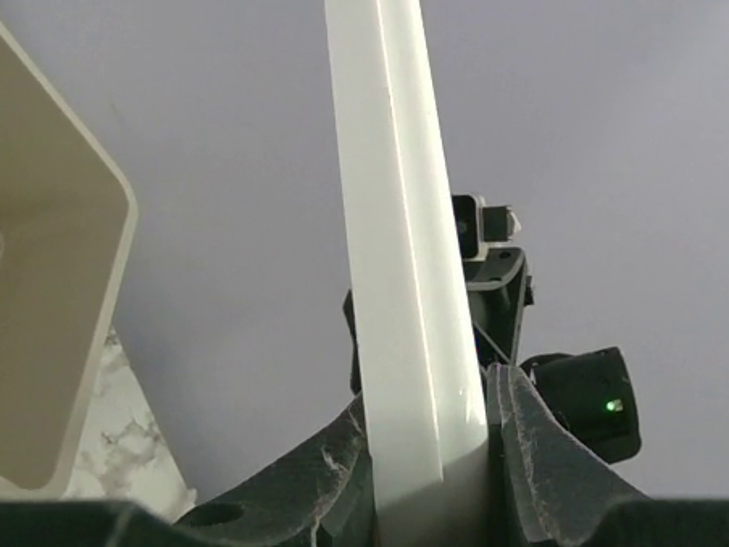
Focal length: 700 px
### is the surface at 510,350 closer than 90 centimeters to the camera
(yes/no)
yes

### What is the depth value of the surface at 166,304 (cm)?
79.3 centimeters

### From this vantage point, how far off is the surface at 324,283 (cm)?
75.9 centimeters

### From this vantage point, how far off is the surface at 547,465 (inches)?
3.4 inches

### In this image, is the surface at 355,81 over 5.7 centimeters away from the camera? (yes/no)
yes

